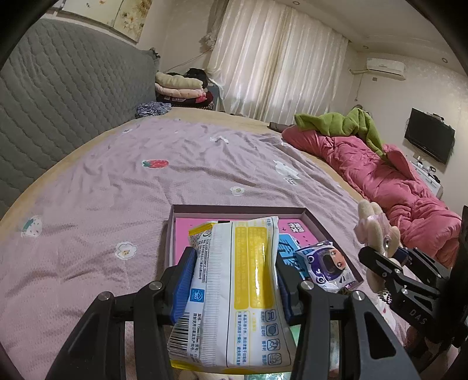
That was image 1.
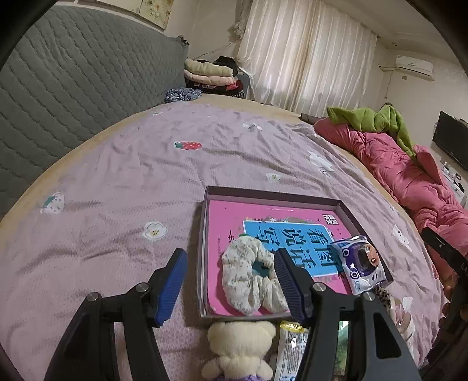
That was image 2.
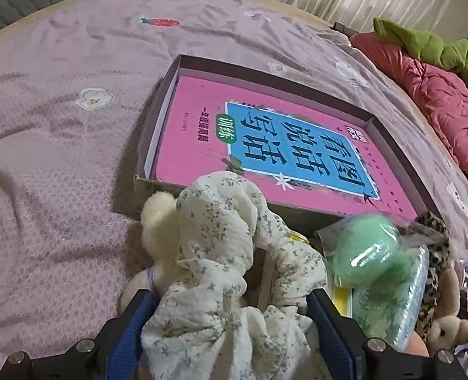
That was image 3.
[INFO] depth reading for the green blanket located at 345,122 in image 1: 0.883m
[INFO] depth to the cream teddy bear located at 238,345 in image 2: 0.121m
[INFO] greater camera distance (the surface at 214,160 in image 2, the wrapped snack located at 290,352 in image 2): the surface at 214,160 in image 2
